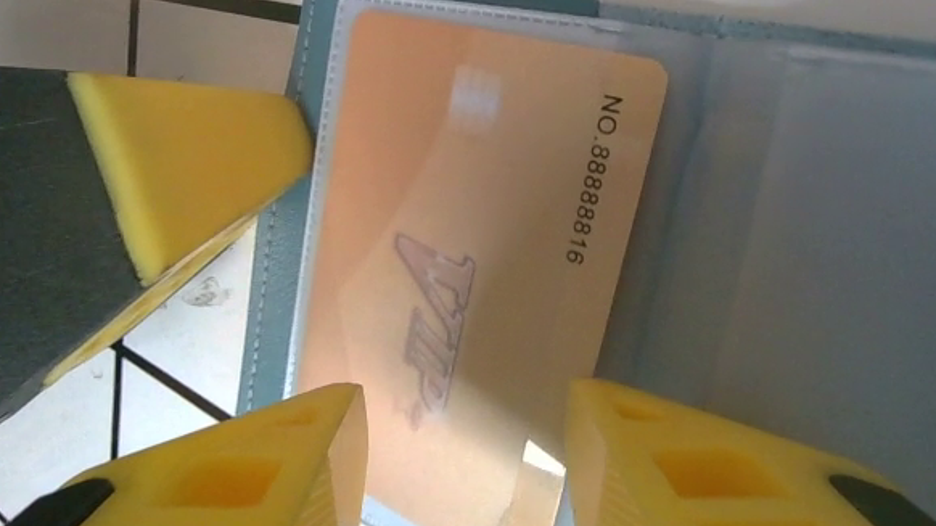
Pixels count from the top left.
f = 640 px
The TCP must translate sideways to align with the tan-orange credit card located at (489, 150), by 4 mm to the right.
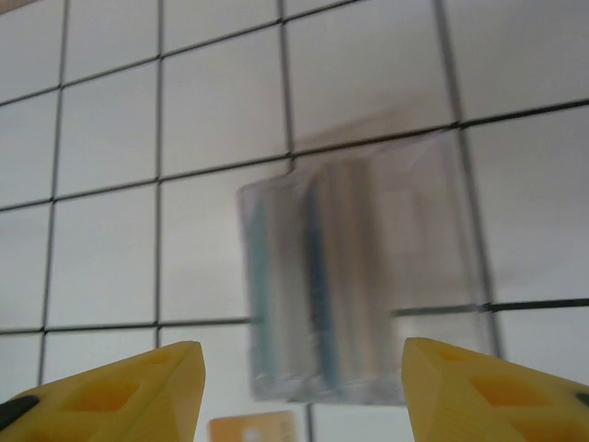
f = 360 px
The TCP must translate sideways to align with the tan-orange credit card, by 17 mm to the left.
